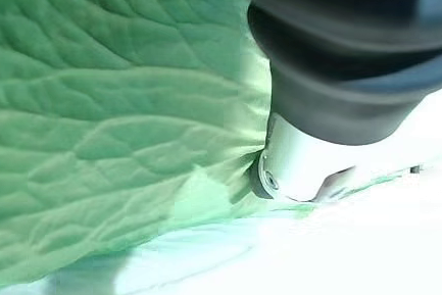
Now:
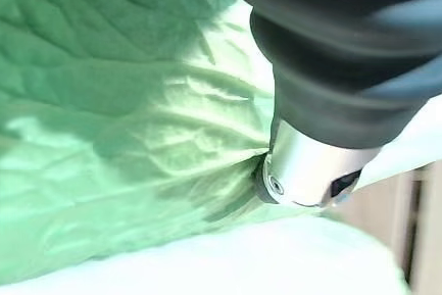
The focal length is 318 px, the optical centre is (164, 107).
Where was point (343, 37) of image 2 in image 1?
on the gripper
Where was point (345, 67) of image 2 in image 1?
on the gripper
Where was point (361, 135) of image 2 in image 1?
on the gripper
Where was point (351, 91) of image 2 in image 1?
on the gripper
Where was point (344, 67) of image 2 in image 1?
on the gripper
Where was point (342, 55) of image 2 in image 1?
on the gripper
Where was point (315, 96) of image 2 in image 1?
on the gripper
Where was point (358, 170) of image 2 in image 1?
on the gripper
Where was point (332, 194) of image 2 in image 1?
on the gripper
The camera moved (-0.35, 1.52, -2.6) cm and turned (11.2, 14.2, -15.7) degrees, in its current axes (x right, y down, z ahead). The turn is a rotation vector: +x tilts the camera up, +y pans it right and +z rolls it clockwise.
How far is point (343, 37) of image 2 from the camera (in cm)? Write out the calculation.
Same point in image 1: it moves with the camera, so can't triangulate
Depth: about 4.7 cm
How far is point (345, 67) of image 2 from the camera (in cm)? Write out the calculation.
Same point in image 1: it moves with the camera, so can't triangulate
Depth: about 5.0 cm
